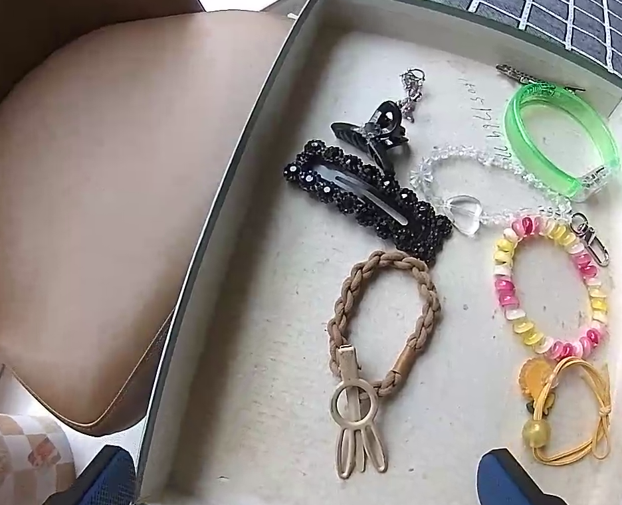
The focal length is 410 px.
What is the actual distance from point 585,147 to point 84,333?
39.3cm

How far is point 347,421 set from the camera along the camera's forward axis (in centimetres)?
15.4

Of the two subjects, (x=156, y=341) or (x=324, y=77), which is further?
(x=156, y=341)

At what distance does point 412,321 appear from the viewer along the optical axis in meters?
0.17

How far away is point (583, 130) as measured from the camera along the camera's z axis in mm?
215

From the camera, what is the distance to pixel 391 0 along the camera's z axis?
215 millimetres

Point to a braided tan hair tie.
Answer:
[381, 335]

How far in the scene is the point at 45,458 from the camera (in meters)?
0.58

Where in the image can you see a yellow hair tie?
[569,409]

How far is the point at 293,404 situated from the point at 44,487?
719 mm

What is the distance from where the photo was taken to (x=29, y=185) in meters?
0.37

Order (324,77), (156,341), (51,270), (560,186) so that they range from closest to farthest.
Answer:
(560,186) → (324,77) → (156,341) → (51,270)

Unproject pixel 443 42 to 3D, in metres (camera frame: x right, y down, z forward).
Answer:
(0.083, -0.139, 0.231)

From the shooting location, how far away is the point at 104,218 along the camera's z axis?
338 mm

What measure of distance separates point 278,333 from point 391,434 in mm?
65

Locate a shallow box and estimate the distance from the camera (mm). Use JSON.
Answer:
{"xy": [232, 189], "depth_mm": 169}

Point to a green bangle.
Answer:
(561, 141)

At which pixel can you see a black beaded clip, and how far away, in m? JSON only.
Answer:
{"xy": [365, 201], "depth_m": 0.187}

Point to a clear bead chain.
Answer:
(486,189)

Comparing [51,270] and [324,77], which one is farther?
[51,270]

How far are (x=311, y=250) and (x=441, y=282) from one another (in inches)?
2.40

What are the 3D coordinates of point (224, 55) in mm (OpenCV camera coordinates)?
(-91, -220, 408)

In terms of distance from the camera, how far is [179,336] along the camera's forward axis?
0.15m
